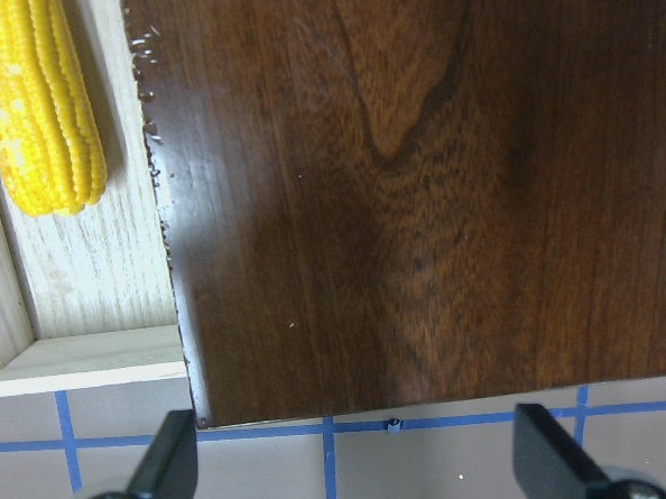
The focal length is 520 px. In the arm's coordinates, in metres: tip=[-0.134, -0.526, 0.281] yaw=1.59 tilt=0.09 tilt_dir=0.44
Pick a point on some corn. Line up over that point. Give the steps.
Corn: at (34, 103)
Spot straight below the gripper: (332, 328)
Gap right in the picture ~ -0.140 m
Gap up in the picture ~ 0.103 m
Picture right, in the arm's axes = (cos(yaw), sin(yaw)) = (cos(1.59), sin(1.59)) = (-0.019, 1.000)
Picture up, in the arm's axes = (-sin(yaw), cos(yaw)) = (-1.000, -0.019)
Move = gap right * picture right + gap up * picture up = -0.140 * (-0.019, 1.000) + 0.103 * (-1.000, -0.019) = (-0.100, -0.142) m
Target = tip + move = (-0.134, -0.526) + (-0.100, -0.142) = (-0.234, -0.668) m
Distance to move = sqrt((-0.100)**2 + (-0.142)**2) = 0.174 m
Lined up before moving (within 0.02 m)? 0.174 >= 0.02, so no
